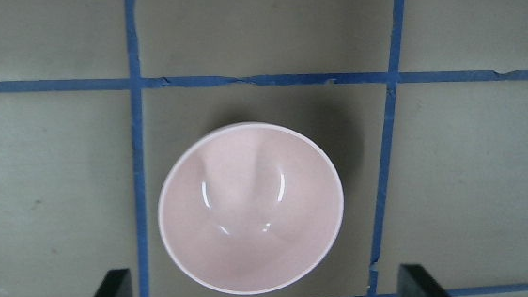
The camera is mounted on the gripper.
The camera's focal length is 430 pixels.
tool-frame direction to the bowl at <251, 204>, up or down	down
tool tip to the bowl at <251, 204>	0.237 m
